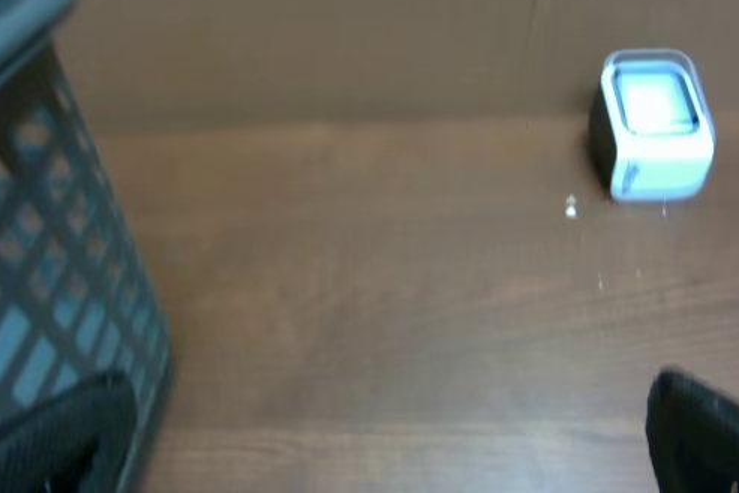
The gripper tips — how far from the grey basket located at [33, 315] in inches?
The gap between the jaw tips and the grey basket located at [33, 315] is about 6.9 inches.
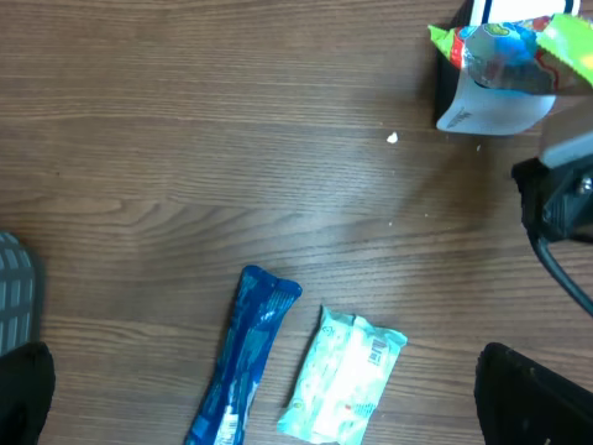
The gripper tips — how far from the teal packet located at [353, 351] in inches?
The gap between the jaw tips and the teal packet located at [353, 351] is about 12.0 inches.
